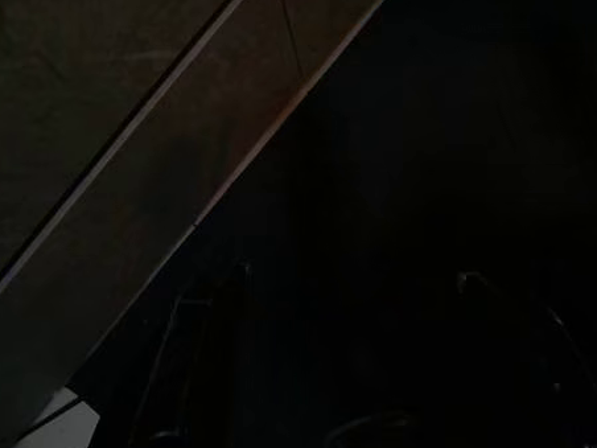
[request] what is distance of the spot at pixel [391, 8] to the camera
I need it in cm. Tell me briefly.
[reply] Depth: 67.7 centimeters.
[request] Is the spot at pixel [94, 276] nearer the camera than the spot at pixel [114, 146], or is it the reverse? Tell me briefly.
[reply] Going with the spot at pixel [114, 146].
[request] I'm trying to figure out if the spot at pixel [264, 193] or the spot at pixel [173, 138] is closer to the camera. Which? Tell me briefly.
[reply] Should be the spot at pixel [173, 138].
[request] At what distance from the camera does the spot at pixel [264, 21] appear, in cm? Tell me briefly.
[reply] Close to 41.7 centimeters.
